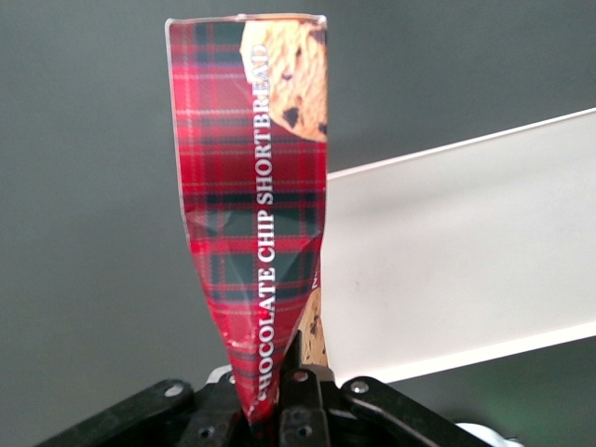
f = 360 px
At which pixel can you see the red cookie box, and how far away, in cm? <253, 214>, 9.0cm
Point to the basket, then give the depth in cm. This photo doesn't show any basket.
